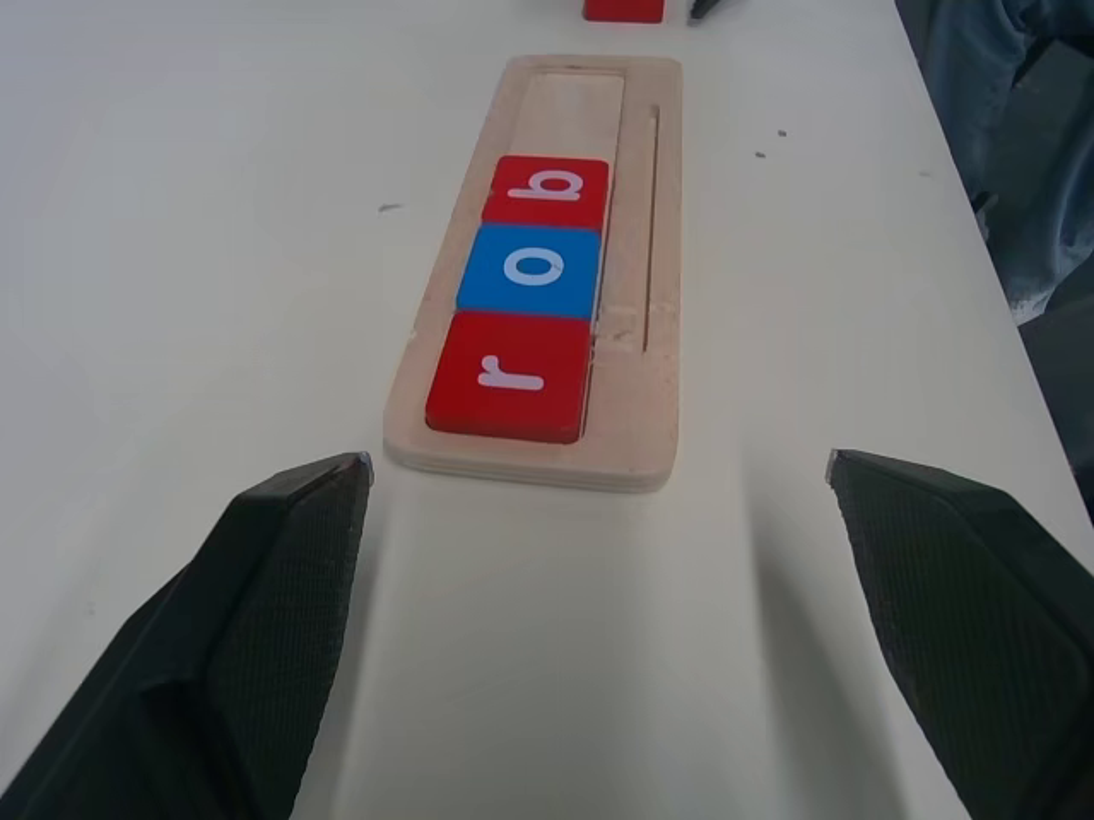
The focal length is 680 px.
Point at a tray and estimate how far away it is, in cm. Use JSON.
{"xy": [564, 87], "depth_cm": 21.5}
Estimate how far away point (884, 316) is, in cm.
15.6
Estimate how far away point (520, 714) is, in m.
0.105
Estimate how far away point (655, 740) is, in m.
0.103
